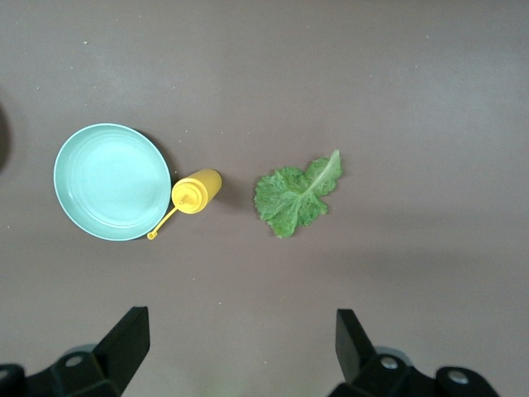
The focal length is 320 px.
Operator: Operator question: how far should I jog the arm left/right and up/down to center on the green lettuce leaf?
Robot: right by 4.9 cm, then up by 1.5 cm
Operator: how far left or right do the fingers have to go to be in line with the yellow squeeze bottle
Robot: left by 8.1 cm
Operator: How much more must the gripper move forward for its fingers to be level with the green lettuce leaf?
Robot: 38.0 cm
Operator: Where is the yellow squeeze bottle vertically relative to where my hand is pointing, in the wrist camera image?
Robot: up by 3.9 cm
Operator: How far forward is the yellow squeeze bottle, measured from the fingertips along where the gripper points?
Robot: 24.6 cm
